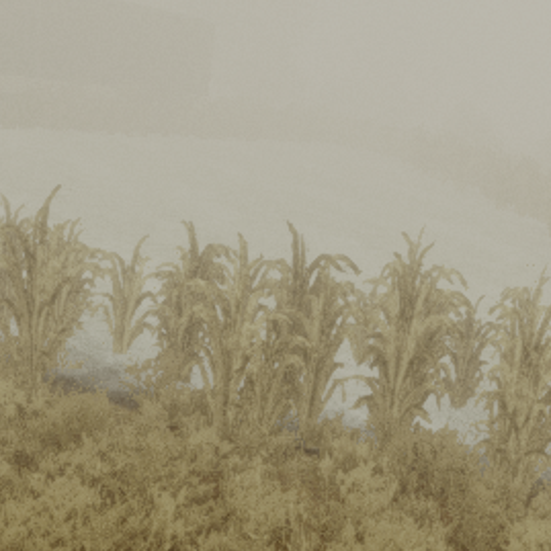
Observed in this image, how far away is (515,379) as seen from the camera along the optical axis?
5.45 metres

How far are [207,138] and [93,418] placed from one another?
28.5 m

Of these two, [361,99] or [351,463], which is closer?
[351,463]

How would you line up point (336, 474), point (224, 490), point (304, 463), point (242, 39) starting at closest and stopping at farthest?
point (224, 490)
point (336, 474)
point (304, 463)
point (242, 39)

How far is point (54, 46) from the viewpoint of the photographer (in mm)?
29139

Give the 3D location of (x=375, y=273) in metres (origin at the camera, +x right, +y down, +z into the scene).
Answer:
(2.19, -0.05, 13.81)

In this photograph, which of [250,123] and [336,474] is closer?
[336,474]

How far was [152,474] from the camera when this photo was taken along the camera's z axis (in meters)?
4.75

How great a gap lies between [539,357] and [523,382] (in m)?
0.27

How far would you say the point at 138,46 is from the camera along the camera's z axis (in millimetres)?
31860

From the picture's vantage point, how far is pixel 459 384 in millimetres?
7293

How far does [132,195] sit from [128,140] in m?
10.7

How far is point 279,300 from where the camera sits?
21.1 feet

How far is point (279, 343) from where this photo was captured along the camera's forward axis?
18.9 feet

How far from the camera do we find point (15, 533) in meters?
3.92

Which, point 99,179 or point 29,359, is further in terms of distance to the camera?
point 99,179

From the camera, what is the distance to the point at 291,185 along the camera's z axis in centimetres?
2370

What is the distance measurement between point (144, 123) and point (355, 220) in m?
14.4

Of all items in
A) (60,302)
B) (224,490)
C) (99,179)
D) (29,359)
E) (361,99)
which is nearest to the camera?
(224,490)

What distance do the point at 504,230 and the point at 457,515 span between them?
51.4ft

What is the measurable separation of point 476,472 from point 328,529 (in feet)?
4.70
